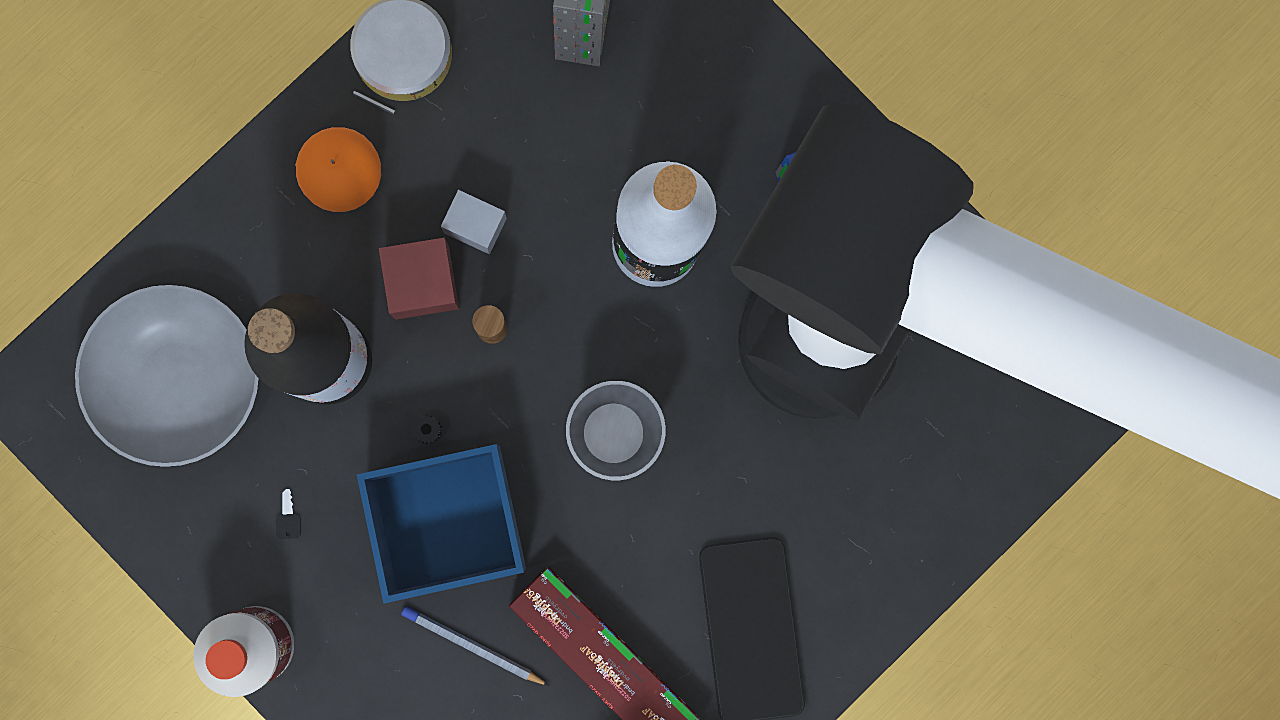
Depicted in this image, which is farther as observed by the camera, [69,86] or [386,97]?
[69,86]

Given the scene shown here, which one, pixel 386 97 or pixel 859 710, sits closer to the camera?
pixel 386 97

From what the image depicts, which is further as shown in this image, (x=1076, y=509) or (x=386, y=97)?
(x=1076, y=509)

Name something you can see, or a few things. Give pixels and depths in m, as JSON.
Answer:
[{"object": "pencil", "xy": [471, 645], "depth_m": 1.532}, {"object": "bottle", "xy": [243, 651], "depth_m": 1.403}]

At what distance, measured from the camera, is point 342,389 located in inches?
57.69

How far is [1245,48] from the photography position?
8.273 ft

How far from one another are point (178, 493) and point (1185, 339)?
0.864 meters

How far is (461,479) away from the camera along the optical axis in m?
1.547

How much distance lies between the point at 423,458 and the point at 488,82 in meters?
0.332

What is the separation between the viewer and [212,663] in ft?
4.588

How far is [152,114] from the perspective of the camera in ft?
8.063

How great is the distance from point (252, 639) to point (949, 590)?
58.9cm

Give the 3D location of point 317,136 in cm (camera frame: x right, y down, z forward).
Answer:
(-27.0, -18.7, 151.2)

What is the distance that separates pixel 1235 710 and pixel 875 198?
1.679 m

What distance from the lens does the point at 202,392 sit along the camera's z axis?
1.543m

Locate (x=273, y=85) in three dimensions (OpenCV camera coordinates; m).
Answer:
(-0.501, -0.375, 2.467)

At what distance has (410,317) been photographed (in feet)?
5.112

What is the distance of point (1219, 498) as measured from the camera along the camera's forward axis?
97.46 inches
